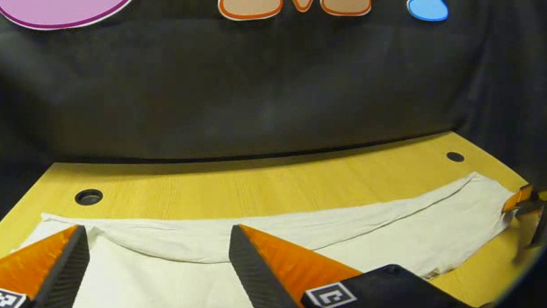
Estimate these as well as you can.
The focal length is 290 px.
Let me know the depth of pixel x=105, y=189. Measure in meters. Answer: 0.447 m or so.
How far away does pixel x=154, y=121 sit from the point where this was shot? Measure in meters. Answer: Pixel x=154, y=121 sits about 0.439 m away.
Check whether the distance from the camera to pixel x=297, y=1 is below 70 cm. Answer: Yes
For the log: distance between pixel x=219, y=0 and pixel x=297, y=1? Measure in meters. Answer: roughly 0.127 m
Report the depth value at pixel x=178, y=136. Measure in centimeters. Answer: 47.3 cm, roughly.
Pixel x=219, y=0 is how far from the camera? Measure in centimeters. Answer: 34.3 cm or so.
